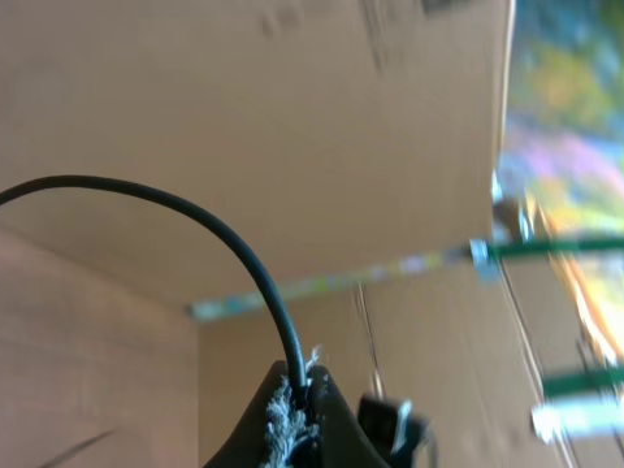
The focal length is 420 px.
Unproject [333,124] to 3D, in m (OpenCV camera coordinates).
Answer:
(0.028, -0.145, 0.559)

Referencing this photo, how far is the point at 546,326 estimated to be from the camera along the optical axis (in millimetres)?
806

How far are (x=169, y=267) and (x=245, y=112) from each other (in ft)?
1.512

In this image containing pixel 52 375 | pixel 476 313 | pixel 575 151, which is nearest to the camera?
pixel 52 375

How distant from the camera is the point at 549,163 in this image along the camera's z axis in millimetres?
1014

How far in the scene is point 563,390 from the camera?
75.6 cm

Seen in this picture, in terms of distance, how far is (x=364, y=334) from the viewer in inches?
35.90

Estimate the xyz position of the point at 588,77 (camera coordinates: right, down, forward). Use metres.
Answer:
(0.788, -0.447, 1.207)

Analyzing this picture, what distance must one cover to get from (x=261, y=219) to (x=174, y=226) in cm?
15.5

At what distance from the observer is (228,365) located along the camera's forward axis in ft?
3.290

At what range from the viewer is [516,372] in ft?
2.598

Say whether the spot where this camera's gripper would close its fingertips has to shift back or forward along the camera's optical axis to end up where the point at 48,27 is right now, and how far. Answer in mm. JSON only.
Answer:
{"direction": "forward", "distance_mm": 300}

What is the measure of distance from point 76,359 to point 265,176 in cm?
45.7

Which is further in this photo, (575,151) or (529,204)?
(575,151)

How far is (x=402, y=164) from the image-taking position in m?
0.656

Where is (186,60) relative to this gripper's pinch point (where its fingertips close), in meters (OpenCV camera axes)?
(-0.131, -0.218, 0.350)

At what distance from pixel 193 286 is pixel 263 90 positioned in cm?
59.8

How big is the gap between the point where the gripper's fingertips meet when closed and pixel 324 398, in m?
0.022

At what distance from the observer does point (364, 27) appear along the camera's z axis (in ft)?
1.445

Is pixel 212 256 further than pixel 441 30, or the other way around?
pixel 212 256

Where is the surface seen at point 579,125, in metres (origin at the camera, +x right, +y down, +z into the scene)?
(0.682, -0.277, 1.081)

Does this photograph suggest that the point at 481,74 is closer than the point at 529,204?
Yes

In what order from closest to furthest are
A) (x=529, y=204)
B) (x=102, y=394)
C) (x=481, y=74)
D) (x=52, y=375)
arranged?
(x=481, y=74) → (x=52, y=375) → (x=102, y=394) → (x=529, y=204)

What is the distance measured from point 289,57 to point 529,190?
72.5 cm

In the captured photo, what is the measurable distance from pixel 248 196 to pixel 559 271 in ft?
2.074

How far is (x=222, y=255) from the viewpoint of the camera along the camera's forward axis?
863 millimetres

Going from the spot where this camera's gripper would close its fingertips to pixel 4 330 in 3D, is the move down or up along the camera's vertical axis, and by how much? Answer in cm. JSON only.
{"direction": "down", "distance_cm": 10.8}
